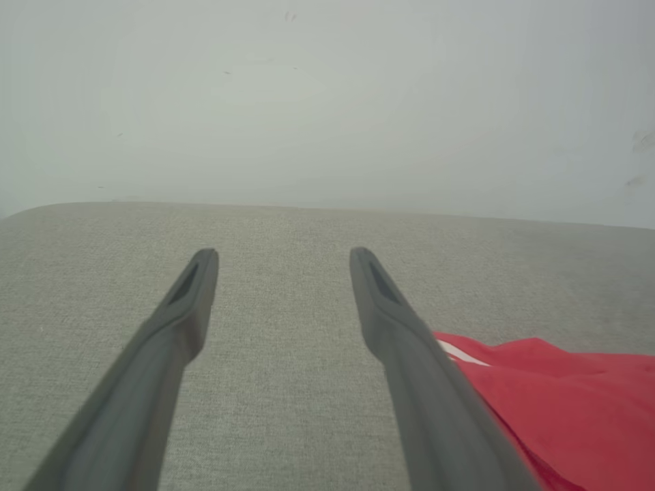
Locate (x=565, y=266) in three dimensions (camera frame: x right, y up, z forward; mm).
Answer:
(273, -24, 405)

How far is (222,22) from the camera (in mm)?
506

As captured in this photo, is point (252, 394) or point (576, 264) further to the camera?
point (576, 264)

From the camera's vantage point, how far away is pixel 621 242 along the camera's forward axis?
48.7 centimetres

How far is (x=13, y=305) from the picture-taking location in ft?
0.855

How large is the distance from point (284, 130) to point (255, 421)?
0.516 m

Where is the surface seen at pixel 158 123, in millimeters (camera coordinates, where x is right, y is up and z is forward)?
(-313, 227, 583)

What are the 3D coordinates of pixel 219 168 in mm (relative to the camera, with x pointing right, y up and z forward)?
(-214, 153, 639)

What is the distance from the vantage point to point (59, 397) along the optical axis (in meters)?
0.202

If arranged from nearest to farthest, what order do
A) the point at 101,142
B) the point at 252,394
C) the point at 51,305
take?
the point at 252,394
the point at 51,305
the point at 101,142

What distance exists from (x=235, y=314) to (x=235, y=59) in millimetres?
459

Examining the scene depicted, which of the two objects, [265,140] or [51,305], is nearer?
[51,305]

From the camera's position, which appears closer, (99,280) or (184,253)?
(99,280)

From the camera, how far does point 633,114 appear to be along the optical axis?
0.652 meters

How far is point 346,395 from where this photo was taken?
23.5 cm

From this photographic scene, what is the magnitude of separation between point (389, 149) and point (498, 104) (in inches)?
8.12

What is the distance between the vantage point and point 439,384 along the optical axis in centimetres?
6.5

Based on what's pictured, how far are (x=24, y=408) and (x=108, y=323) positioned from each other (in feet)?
0.255

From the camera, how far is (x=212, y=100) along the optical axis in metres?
0.569

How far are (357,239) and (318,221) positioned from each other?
0.065 m

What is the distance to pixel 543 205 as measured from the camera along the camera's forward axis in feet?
2.452

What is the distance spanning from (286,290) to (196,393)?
0.398 ft

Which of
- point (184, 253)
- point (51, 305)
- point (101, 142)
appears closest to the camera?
point (51, 305)
